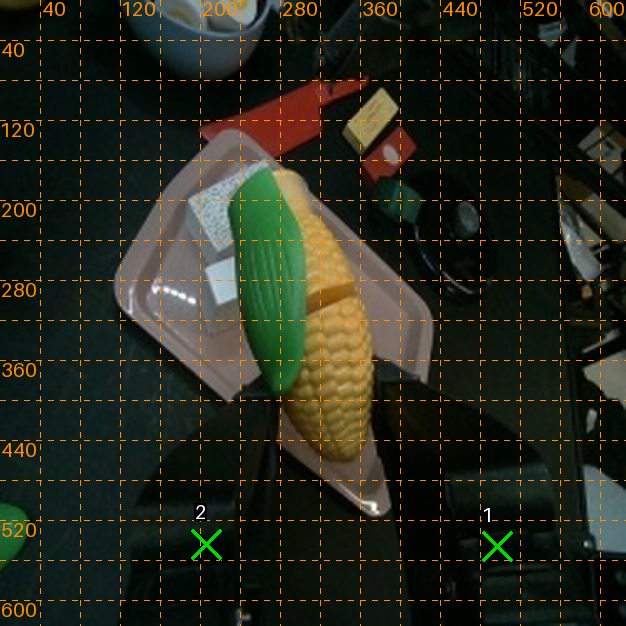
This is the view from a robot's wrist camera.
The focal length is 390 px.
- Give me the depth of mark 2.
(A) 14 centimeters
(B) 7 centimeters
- B
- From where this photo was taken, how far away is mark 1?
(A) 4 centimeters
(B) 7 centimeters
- B
